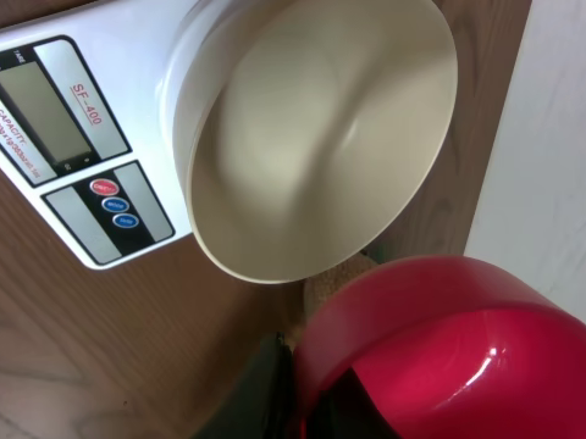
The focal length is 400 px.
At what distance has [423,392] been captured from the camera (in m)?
0.108

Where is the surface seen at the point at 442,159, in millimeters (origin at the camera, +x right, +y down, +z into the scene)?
(178, -72, 466)

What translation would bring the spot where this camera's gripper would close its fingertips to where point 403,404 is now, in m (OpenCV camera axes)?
(0.029, 0.017, 0.013)

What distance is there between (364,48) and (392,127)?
5.3cm

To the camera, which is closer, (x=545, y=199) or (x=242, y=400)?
(x=242, y=400)

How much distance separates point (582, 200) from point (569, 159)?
0.176ft

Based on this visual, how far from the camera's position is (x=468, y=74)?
396mm

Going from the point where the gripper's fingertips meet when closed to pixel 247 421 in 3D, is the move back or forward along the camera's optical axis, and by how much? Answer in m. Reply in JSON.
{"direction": "back", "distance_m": 0.037}

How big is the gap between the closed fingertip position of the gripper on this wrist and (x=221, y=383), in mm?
432

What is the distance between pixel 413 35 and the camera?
20.6 centimetres

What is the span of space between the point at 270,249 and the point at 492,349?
6.46 inches

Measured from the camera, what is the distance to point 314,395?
72 mm

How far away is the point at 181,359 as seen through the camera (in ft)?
1.341

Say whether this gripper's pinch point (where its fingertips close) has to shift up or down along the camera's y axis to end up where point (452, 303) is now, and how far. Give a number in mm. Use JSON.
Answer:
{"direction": "up", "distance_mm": 18}

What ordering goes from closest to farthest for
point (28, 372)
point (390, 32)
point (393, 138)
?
point (390, 32)
point (393, 138)
point (28, 372)

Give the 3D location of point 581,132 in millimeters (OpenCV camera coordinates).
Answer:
(306, -92, 409)

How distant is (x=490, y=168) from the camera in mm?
541

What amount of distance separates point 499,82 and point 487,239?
27.0 cm

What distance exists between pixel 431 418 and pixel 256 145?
0.185 metres

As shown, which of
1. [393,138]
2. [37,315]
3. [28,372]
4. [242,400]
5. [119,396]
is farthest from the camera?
[119,396]

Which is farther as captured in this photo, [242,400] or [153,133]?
[153,133]

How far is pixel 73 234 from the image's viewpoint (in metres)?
0.246

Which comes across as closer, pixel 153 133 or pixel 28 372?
pixel 153 133

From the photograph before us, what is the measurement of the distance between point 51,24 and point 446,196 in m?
0.471

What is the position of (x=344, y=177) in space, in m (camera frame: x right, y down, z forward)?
(0.037, -0.030, 0.284)

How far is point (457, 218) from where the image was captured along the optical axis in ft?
1.929

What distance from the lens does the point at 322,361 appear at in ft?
0.253
